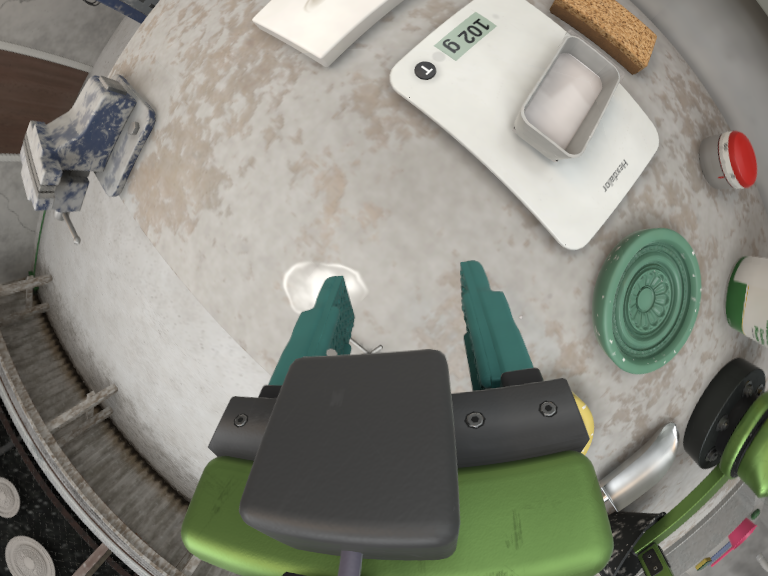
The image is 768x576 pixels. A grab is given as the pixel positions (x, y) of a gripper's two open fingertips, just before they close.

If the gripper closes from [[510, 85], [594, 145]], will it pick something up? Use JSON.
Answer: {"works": true}

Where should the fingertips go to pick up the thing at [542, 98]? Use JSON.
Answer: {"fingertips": [[521, 76], [596, 133]]}

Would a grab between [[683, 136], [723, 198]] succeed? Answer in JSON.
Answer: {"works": false, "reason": "misses"}

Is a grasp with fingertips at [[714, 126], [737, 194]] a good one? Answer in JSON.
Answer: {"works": true}

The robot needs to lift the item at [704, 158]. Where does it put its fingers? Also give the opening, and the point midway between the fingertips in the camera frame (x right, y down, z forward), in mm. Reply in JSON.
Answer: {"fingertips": [[718, 124], [734, 198]], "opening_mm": 83, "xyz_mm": [370, -137, 153]}

